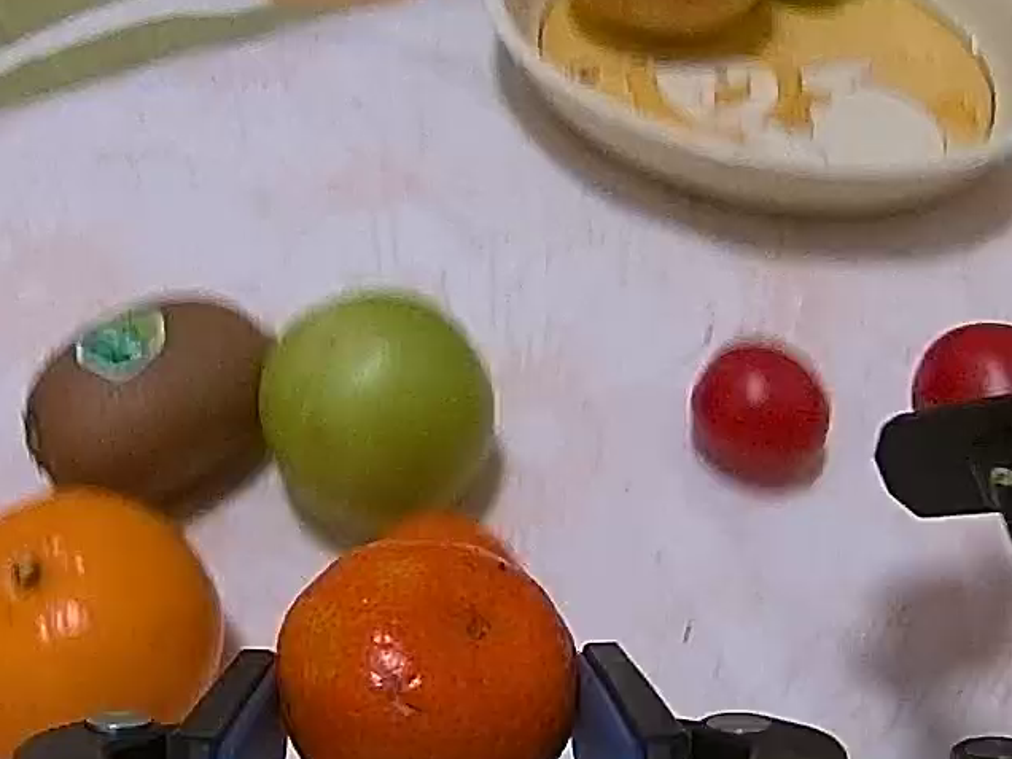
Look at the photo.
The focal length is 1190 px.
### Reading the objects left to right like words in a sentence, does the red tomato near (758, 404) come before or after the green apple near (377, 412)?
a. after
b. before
a

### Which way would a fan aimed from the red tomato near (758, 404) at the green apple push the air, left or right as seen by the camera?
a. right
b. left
b

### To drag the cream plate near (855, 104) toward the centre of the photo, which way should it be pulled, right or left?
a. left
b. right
a

